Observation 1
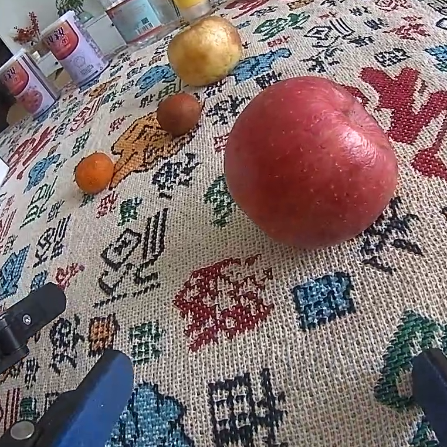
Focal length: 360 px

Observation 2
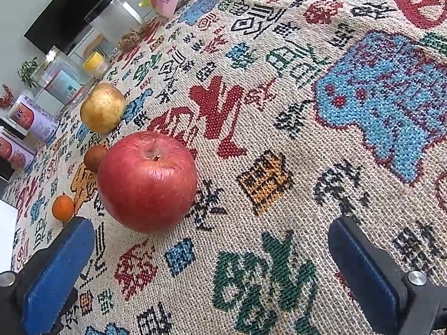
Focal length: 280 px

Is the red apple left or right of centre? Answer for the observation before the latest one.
Right.

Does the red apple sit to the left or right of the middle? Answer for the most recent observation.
Left.

